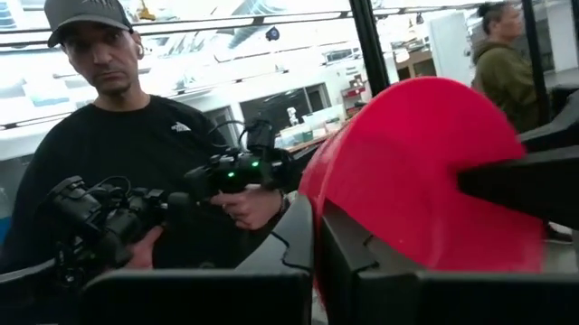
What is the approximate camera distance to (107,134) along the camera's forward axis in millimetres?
636

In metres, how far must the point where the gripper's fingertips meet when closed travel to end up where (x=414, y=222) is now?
0.064

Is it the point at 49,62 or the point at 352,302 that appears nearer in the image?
the point at 352,302

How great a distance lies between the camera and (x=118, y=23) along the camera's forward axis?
1.995 ft

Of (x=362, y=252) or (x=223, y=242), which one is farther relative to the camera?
(x=223, y=242)

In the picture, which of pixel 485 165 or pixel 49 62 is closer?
pixel 485 165

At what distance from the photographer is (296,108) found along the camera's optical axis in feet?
14.600

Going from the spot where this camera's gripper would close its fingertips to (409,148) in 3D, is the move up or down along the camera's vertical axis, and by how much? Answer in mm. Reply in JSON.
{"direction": "up", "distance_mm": 25}

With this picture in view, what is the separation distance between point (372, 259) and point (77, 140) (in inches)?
28.36

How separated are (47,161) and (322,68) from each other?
4.331m

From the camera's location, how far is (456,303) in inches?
1.34

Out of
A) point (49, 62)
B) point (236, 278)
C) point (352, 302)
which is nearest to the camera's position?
point (236, 278)

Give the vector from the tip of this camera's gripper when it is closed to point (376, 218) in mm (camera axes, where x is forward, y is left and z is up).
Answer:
(35, -33, -10)

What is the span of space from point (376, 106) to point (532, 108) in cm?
189.8

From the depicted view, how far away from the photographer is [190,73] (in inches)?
156.67

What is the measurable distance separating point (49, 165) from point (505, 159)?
28.69 inches

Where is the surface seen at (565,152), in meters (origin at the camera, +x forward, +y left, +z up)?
(0.124, -0.118, 0.004)

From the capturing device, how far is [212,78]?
4.081m

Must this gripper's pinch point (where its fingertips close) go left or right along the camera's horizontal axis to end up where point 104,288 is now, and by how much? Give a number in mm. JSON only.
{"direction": "left", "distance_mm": 32}

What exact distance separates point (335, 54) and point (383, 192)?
4.812m

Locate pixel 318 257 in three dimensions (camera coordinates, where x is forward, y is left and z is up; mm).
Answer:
(90, -9, -30)

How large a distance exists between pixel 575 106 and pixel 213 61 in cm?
431.1

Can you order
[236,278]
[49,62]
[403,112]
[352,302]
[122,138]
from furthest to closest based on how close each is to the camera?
[49,62]
[122,138]
[403,112]
[352,302]
[236,278]

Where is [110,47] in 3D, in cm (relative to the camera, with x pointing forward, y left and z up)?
(62.0, 37.8, 24.4)

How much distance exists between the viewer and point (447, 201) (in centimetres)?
14.8

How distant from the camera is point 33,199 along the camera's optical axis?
55.4cm

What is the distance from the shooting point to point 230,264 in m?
0.670
